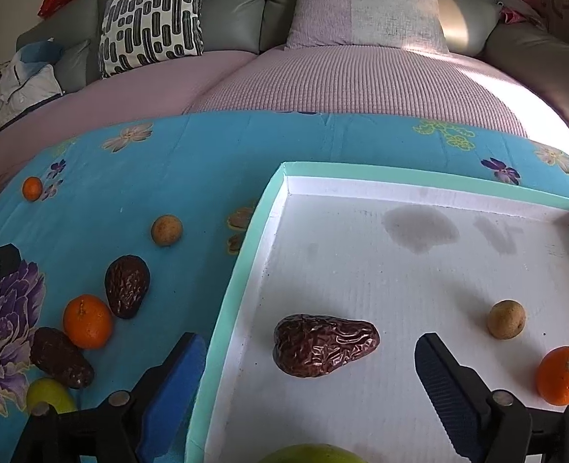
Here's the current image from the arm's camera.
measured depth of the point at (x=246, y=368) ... 0.159 m.
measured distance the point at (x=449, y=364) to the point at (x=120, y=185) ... 0.352 m.
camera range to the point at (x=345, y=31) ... 0.605 m.
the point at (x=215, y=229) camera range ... 0.244 m.
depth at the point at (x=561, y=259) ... 0.174 m.
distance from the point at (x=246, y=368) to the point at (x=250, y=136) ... 0.263 m.
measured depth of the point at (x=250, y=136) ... 0.340 m.
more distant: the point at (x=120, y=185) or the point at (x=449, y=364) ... The point at (x=120, y=185).
